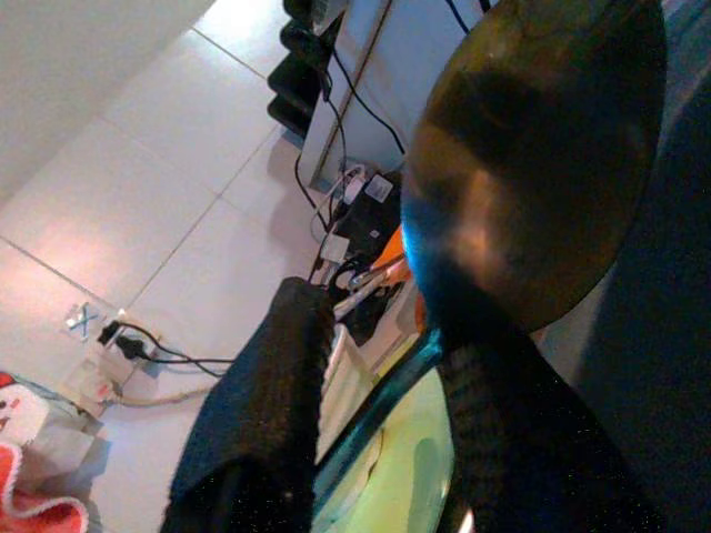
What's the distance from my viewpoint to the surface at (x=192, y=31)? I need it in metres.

0.922

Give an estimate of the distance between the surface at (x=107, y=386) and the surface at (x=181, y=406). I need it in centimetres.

12.1

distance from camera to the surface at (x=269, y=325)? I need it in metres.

0.079

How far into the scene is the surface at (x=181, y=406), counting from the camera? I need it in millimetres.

747

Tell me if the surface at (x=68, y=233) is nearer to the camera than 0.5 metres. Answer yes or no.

No.

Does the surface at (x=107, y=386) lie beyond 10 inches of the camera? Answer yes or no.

Yes.

